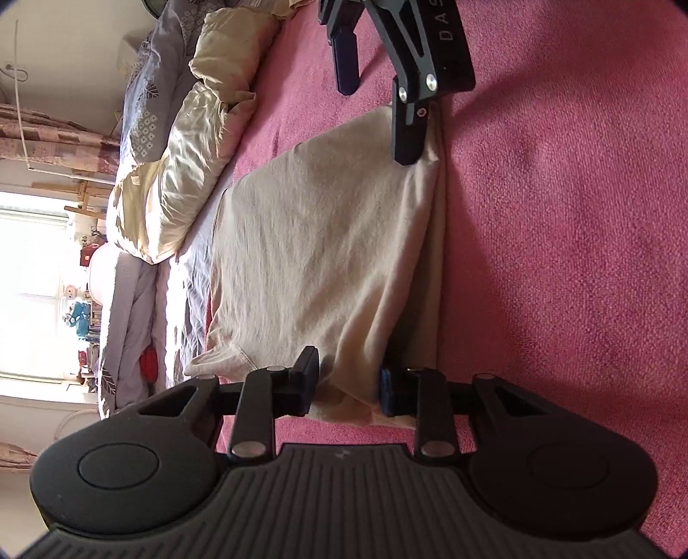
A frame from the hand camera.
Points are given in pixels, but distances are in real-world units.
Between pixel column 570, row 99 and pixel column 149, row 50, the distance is 151 centimetres.
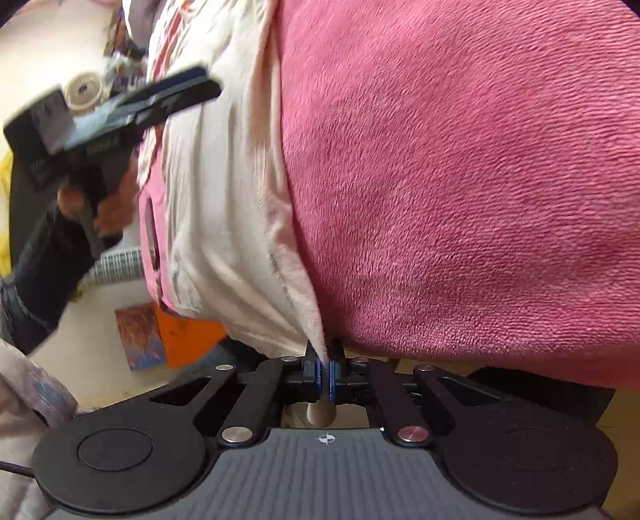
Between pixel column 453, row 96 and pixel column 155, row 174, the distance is 61 centimetres.
